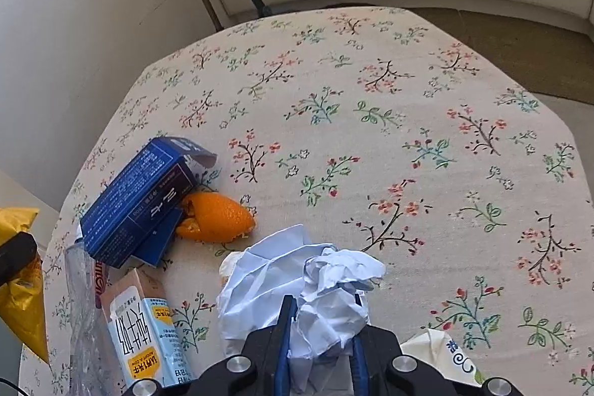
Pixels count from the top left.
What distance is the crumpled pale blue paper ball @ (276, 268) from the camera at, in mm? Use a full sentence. From the viewpoint of this photo, the crumpled pale blue paper ball @ (276, 268) is 115 mm away.
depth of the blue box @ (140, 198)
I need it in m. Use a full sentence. The camera is separated from the blue box @ (140, 198) by 0.211 m.
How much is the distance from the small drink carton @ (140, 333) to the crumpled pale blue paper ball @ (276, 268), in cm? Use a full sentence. The distance of the small drink carton @ (140, 333) from the crumpled pale blue paper ball @ (276, 268) is about 14.5 cm.
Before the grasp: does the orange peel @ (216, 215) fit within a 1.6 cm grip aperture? no
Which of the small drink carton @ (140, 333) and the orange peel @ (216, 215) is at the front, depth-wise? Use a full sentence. Of the small drink carton @ (140, 333) and the orange peel @ (216, 215), nearest the camera position is the small drink carton.
